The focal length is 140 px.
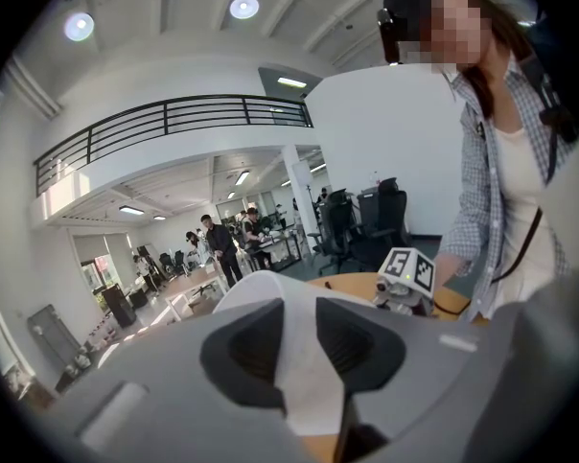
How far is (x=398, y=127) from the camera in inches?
60.03

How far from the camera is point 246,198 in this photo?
17.115 ft

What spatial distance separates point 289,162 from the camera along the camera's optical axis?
263.5 centimetres

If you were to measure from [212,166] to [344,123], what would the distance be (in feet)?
8.997

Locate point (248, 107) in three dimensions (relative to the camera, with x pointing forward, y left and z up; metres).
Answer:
(2.268, 0.822, 2.439)

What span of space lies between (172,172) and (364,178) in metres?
3.708

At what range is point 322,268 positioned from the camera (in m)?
2.097

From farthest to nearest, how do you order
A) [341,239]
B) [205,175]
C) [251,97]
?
1. [205,175]
2. [251,97]
3. [341,239]

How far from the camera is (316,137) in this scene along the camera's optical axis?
2887 millimetres

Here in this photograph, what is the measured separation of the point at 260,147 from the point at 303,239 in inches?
89.40

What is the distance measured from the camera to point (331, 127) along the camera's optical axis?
2481 millimetres

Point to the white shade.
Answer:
[303,388]

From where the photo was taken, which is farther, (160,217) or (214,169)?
(160,217)

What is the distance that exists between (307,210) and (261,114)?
2.199 m

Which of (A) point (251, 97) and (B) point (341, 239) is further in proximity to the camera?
(A) point (251, 97)

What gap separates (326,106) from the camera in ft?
7.629

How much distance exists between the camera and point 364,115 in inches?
72.72

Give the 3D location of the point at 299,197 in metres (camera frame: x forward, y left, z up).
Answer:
(2.720, -0.193, 0.648)
